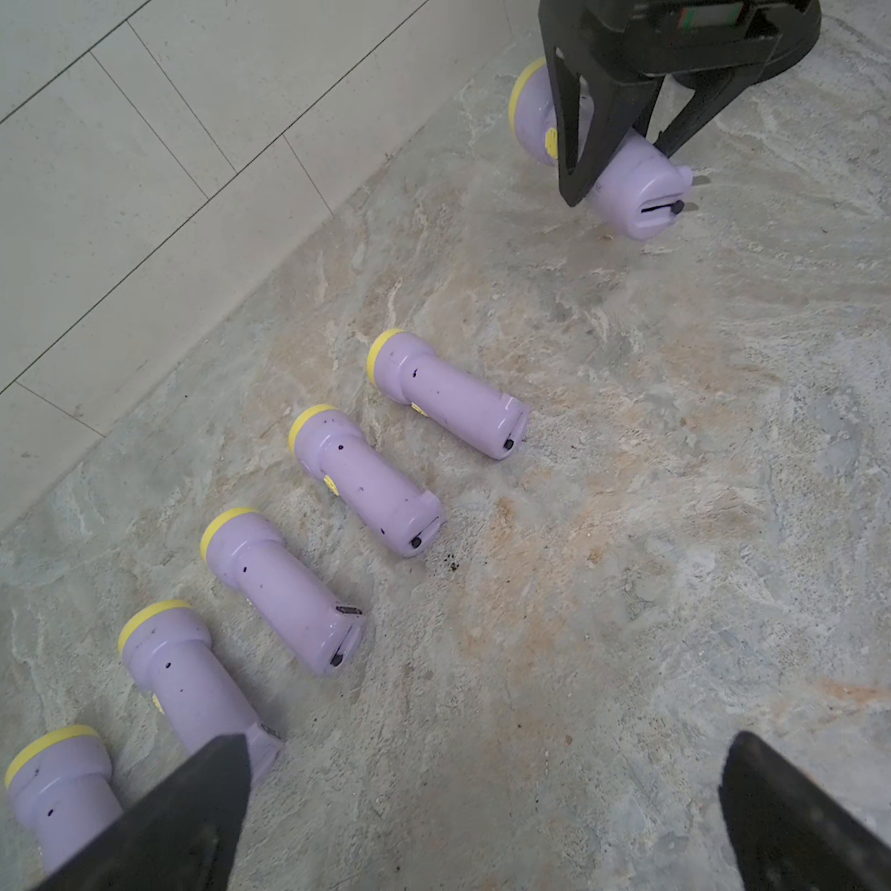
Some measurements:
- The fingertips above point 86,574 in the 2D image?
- No.
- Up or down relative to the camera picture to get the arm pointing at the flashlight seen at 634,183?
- For the jaws to point directly at the flashlight seen at 634,183, the camera frame direction is up.
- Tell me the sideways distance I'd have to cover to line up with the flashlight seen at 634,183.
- To line the gripper up with the flashlight seen at 634,183, it needs to move 75 millimetres right.
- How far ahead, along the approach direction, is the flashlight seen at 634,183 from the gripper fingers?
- Along the tool axis, the flashlight seen at 634,183 sits beyond the tool tip by 226 millimetres.
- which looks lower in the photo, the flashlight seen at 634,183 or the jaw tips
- In the photo, the jaw tips appear lower than the flashlight seen at 634,183.
